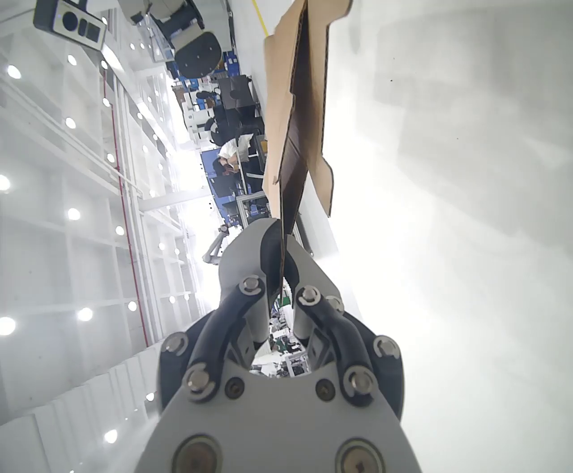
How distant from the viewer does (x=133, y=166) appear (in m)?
6.87

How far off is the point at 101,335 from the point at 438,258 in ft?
23.44

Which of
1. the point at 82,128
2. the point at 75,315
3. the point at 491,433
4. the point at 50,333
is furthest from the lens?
the point at 82,128

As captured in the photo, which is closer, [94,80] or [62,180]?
[62,180]

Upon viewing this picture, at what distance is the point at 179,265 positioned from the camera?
8.01 metres

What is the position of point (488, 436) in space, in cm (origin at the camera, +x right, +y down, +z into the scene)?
(25.9, 24.4, 22.5)

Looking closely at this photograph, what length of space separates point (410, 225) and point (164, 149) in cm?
940.2

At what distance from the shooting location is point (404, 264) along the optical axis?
0.31 m

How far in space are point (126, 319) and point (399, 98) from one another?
757.6 cm

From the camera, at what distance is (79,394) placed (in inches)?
147.03

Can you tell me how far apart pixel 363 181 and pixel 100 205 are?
7.63 meters

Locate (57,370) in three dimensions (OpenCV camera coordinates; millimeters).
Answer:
(-4684, 2758, 4044)

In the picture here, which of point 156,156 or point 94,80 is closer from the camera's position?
point 94,80

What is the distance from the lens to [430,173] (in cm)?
22.7

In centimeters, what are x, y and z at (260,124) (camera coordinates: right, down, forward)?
(-35.8, -214.4, 395.5)

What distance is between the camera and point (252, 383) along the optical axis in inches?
2.40

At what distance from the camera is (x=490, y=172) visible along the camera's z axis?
168mm

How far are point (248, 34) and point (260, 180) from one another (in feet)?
8.04

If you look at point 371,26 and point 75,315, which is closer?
point 371,26

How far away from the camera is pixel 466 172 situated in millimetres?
189

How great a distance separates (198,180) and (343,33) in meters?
8.09

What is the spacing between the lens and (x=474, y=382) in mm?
237

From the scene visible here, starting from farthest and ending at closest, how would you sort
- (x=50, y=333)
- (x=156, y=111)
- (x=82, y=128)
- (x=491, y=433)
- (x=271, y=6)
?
(x=156, y=111) → (x=82, y=128) → (x=50, y=333) → (x=271, y=6) → (x=491, y=433)
